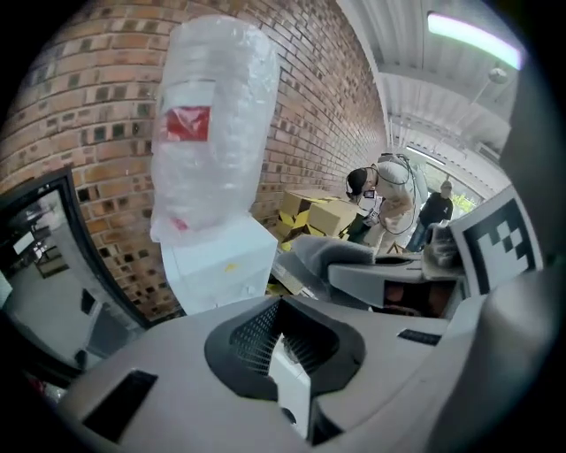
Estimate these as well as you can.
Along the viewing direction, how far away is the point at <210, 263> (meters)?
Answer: 0.258 m
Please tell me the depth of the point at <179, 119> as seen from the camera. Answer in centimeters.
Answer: 14.7 cm
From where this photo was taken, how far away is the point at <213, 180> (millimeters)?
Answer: 231 mm
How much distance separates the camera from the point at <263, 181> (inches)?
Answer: 27.6 in
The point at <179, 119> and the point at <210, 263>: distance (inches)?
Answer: 10.8 in
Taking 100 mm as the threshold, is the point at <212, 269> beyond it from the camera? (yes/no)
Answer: yes
